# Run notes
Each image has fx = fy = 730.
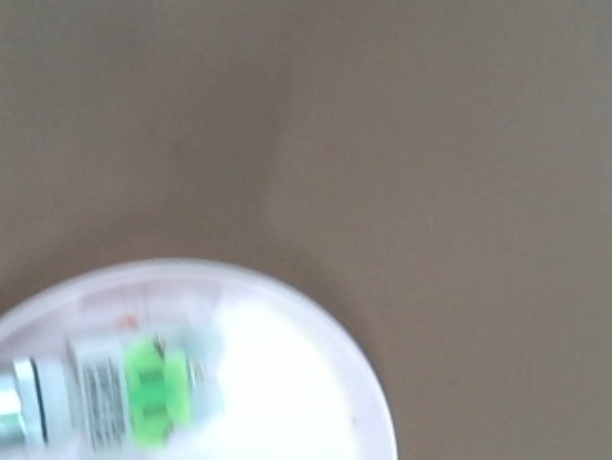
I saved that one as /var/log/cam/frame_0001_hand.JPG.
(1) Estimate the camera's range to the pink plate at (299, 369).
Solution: 27.6 centimetres.
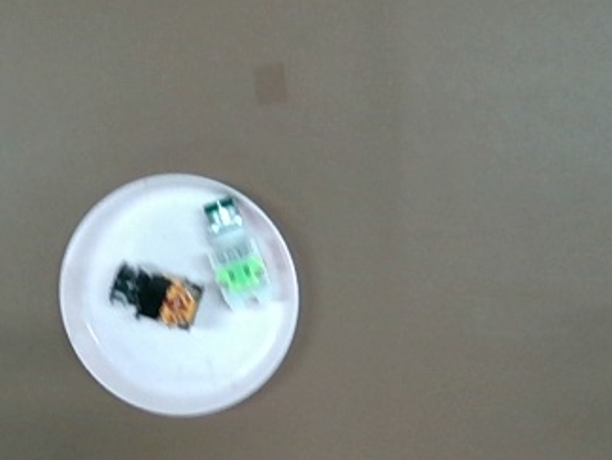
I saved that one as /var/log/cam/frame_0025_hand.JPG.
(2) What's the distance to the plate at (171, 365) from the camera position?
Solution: 57.3 centimetres.
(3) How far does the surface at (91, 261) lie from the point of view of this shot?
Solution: 56.8 centimetres.
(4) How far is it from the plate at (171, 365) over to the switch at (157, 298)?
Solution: 5.6 centimetres.
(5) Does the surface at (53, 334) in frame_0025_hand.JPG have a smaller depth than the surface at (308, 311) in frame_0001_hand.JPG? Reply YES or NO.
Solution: NO.
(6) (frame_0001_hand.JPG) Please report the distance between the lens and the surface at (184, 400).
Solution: 23.4 centimetres.
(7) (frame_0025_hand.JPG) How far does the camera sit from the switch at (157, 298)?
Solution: 56.5 centimetres.
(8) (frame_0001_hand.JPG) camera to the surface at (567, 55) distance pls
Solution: 32.0 centimetres.
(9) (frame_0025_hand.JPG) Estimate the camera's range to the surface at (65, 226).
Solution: 57.0 centimetres.
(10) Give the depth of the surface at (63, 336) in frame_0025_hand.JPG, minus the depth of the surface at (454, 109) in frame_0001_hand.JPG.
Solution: 27.5 centimetres.
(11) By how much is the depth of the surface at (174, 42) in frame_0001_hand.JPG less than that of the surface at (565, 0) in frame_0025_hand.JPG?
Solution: 31.5 centimetres.
